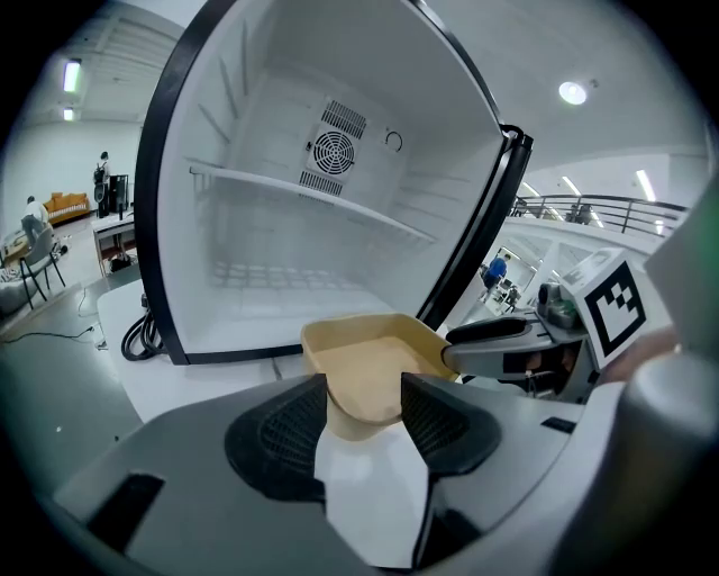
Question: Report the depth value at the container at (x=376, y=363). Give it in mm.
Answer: The depth is 151 millimeters.

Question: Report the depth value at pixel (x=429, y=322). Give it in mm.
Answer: The depth is 331 millimeters.

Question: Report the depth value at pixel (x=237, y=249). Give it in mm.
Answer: The depth is 271 millimeters.

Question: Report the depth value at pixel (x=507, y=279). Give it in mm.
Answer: The depth is 4913 millimeters.

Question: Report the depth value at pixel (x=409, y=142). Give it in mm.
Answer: The depth is 317 millimeters.

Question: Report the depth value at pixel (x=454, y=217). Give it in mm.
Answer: The depth is 269 millimeters.

